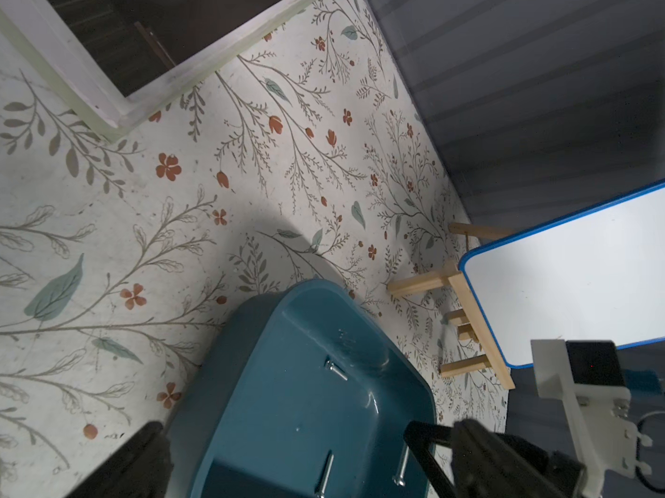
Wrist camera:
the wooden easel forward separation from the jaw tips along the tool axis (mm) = 245
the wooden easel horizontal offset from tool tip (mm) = right 191
